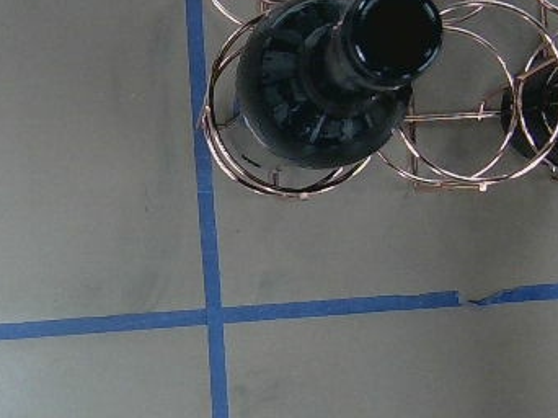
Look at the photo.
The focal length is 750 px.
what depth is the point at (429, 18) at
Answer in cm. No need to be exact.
From the lens, the point at (429, 18) is about 21 cm away.
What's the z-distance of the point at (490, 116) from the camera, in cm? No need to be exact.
The z-distance from the camera to the point at (490, 116) is 48 cm.
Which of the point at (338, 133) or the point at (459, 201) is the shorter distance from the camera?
In this photo, of the point at (338, 133) and the point at (459, 201), the one closer to the camera is the point at (338, 133).
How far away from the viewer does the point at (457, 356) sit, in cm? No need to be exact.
The depth of the point at (457, 356) is 48 cm.
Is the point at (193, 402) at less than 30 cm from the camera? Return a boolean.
False
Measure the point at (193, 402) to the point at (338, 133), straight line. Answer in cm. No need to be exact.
As the crow flies, the point at (193, 402) to the point at (338, 133) is 23 cm.
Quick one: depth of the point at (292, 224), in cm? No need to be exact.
The point at (292, 224) has a depth from the camera of 47 cm.
